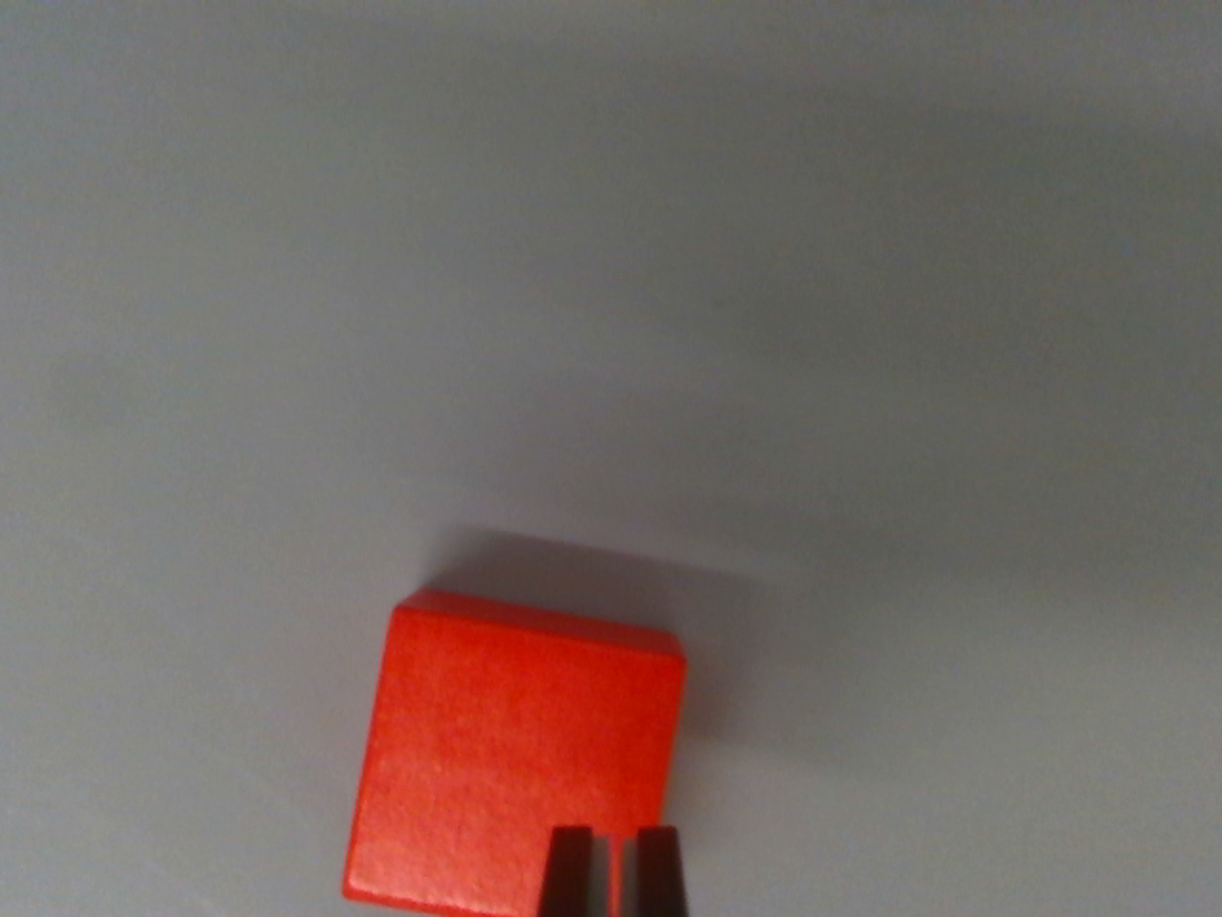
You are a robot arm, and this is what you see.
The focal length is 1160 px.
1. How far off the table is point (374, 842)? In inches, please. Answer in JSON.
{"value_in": 0.9}
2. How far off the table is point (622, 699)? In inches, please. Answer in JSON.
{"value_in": 0.8}
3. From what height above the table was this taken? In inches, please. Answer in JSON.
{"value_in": 7.4}
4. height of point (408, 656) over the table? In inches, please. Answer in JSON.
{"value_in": 0.8}
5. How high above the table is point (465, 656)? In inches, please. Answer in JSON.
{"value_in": 0.8}
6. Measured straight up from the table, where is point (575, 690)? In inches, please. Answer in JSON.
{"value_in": 0.8}
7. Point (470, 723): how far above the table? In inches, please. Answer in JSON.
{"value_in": 0.8}
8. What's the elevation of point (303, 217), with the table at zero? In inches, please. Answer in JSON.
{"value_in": 0.0}
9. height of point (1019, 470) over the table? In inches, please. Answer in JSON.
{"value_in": 0.0}
